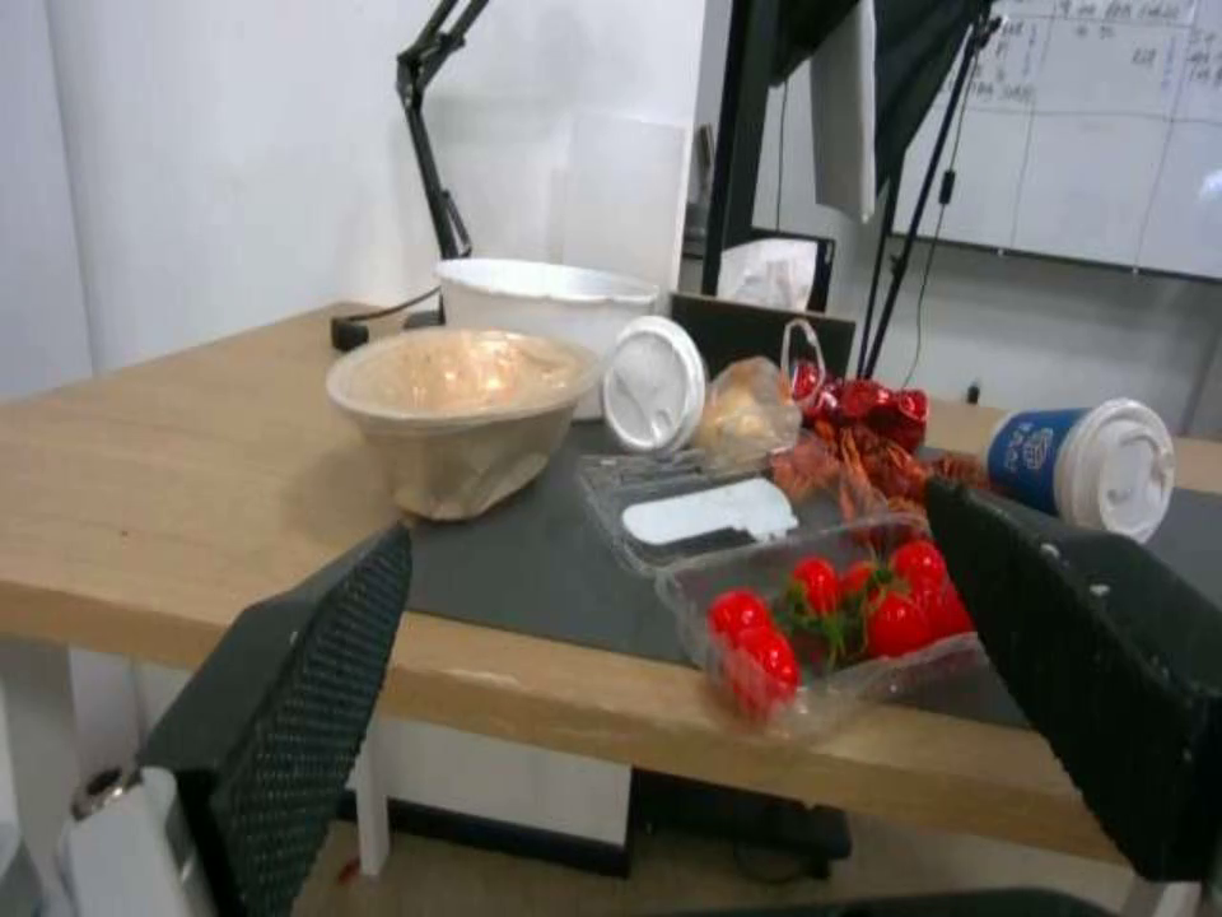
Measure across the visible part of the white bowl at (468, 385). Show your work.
Physical size ≈ 11.5 cm
Edges: (432, 328), (528, 481)
Size in the image = √((528 - 432)² + (481 - 328)²) = 181 px
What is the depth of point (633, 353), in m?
0.47
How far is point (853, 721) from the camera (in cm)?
26.5
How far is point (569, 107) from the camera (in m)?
0.79
